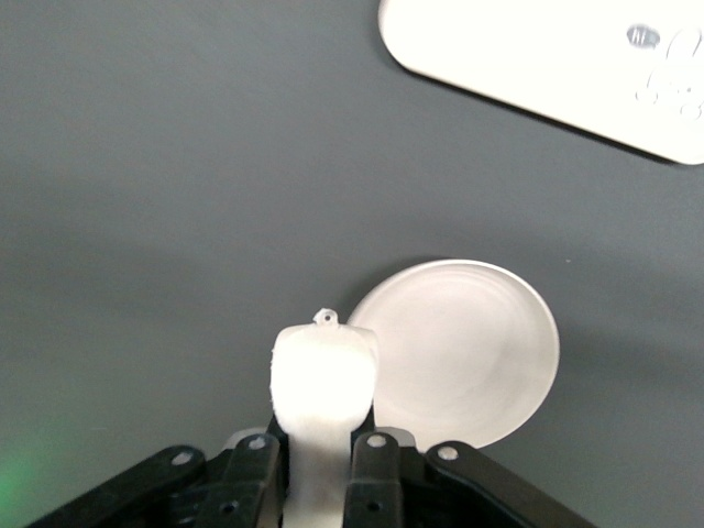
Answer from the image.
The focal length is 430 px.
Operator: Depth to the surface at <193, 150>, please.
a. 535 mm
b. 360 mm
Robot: b. 360 mm
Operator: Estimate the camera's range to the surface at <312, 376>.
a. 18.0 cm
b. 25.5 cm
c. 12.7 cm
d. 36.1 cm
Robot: c. 12.7 cm
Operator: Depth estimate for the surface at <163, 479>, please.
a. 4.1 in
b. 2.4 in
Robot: a. 4.1 in
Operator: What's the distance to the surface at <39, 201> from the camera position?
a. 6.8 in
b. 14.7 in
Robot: b. 14.7 in
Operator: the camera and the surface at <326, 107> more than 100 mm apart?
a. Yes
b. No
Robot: a. Yes
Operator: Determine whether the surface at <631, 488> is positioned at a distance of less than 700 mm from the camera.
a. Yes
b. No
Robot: a. Yes
